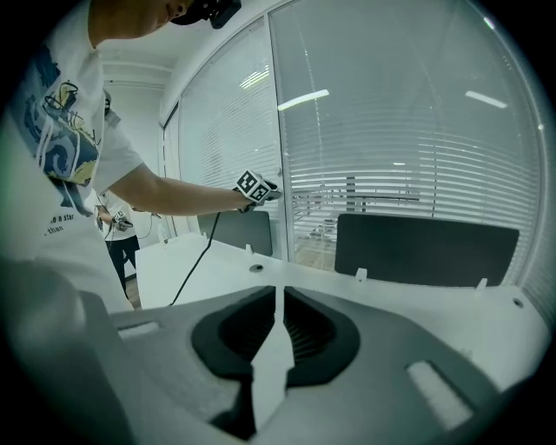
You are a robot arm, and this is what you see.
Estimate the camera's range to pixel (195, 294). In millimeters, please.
Approximately 417 mm
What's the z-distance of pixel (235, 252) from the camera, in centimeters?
Approximately 72.5 cm
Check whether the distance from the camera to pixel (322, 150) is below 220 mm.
Nope
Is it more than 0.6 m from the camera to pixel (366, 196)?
Nope
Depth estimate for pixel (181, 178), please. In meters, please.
Approximately 1.146 m
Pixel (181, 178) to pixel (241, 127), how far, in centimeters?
Approximately 99.4 cm
